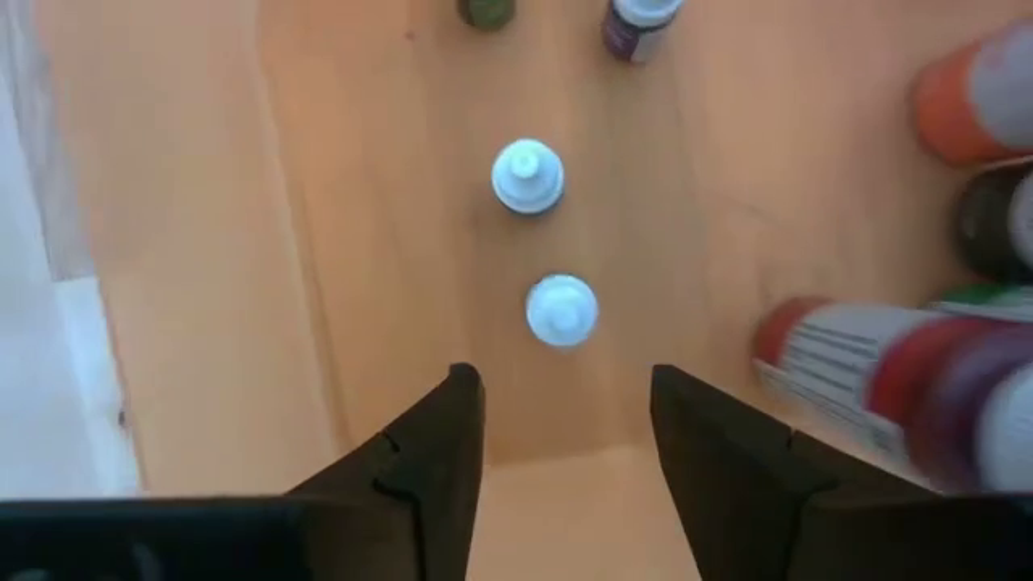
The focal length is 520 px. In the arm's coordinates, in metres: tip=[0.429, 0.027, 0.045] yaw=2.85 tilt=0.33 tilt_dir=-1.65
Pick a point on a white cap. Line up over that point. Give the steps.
White cap: at (528, 167)
Spot straight below the gripper: (564, 346)
Offset right in the image ≈ -0.009 m
Offset up in the image ≈ 0.046 m
Image right, in the arm's axes = (cos(yaw), sin(yaw)) = (cos(2.85), sin(2.85)) = (-0.958, 0.287)
Image up, in the arm's axes = (-sin(yaw), cos(yaw)) = (-0.287, -0.958)
Move = offset right × image right + offset up × image up = -0.009 × (-0.958, 0.287) + 0.046 × (-0.287, -0.958) = (-0.005, -0.047) m
Target = tip + move = (0.429, 0.027) + (-0.005, -0.047) = (0.424, -0.020) m
Distance to move = √((-0.005)² + (-0.047)²) = 0.047 m
Lined up before moving (within 0.02 m)? 0.047 ≥ 0.02, so no
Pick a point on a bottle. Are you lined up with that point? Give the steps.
Bottle: at (974, 89)
Spot straight below the gripper: (564, 346)
Offset right in the image ≈ 0.103 m
Offset up in the image ≈ 0.071 m
Image right, in the arm's axes = (cos(yaw), sin(yaw)) = (cos(2.85), sin(2.85)) = (-0.958, 0.287)
Image up, in the arm's axes = (-sin(yaw), cos(yaw)) = (-0.287, -0.958)
Move = offset right × image right + offset up × image up = 0.103 × (-0.958, 0.287) + 0.071 × (-0.287, -0.958) = (-0.119, -0.038) m
Target = tip + move = (0.429, 0.027) + (-0.119, -0.038) = (0.310, -0.011) m
Distance to move = √((-0.119)² + (-0.038)²) = 0.125 m
Lined up (within 0.02 m)? 0.125 ≥ 0.02, so no
